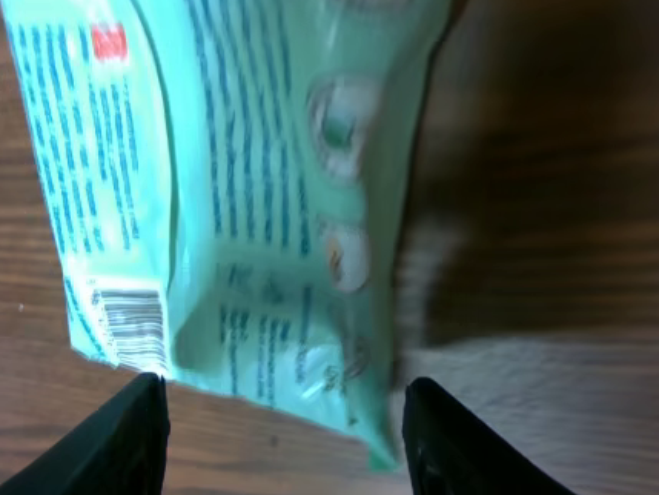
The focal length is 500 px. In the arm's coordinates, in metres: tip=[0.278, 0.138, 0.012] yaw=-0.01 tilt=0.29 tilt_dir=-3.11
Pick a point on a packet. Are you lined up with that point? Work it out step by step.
Packet: at (249, 283)
Going straight down, the gripper lands at: (317, 331)
Gap right in the image ≈ -0.009 m
Gap up in the image ≈ 0.022 m
Image right, in the arm's axes = (cos(yaw), sin(yaw)) = (cos(-0.01), sin(-0.01)) = (1.000, -0.010)
Image up, in the arm's axes = (-sin(yaw), cos(yaw)) = (0.010, 1.000)
Move = gap right * image right + gap up * image up = -0.009 * (1.000, -0.010) + 0.022 * (0.010, 1.000) = (-0.009, 0.022) m
Goal = tip + move = (0.278, 0.138) + (-0.009, 0.022) = (0.269, 0.160) m
Distance to move = sqrt((-0.009)^2 + 0.022^2) = 0.024 m
Lined up (within 0.02 m)? 0.024 >= 0.02, so no
